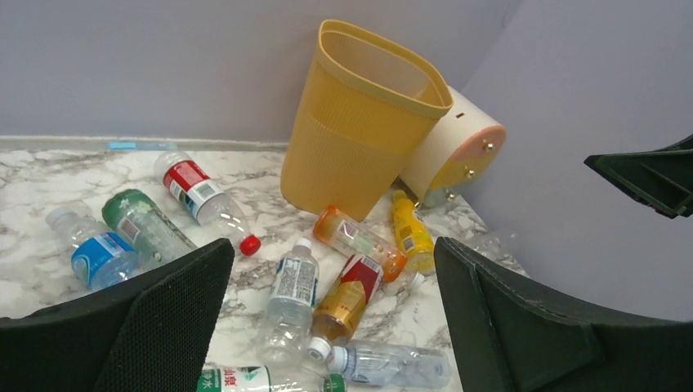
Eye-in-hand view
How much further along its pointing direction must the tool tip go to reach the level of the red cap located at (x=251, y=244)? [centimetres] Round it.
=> Around 22 cm to go.
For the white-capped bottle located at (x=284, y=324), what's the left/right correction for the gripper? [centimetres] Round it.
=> 8 cm to the left, approximately.
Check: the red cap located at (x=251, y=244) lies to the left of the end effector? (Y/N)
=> Y
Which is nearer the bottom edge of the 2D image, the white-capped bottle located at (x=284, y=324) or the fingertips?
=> The white-capped bottle located at (x=284, y=324) is nearer the bottom of the 2D image than the fingertips.
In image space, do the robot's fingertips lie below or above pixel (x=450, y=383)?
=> In the photo, the robot's fingertips are above pixel (x=450, y=383).
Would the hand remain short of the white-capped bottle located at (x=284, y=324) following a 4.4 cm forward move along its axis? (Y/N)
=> Y
